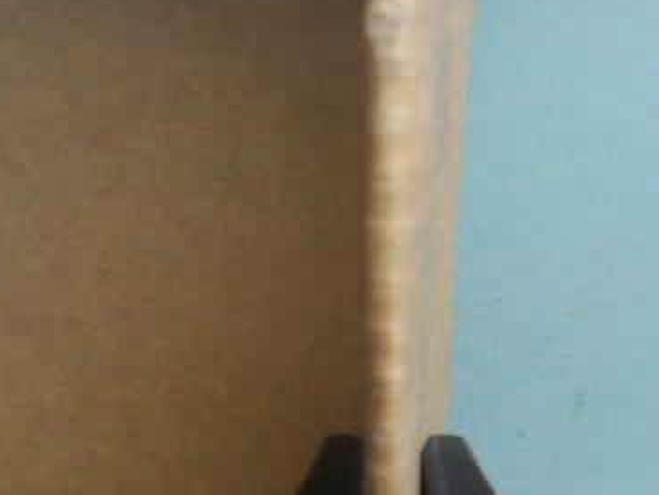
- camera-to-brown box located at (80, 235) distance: 0.19 m
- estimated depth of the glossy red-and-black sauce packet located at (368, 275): No glossy red-and-black sauce packet in this image
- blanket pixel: No blanket in view
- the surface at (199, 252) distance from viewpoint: 0.19 m
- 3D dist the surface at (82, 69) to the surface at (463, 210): 0.36 m
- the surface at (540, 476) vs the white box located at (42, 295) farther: White box not visible
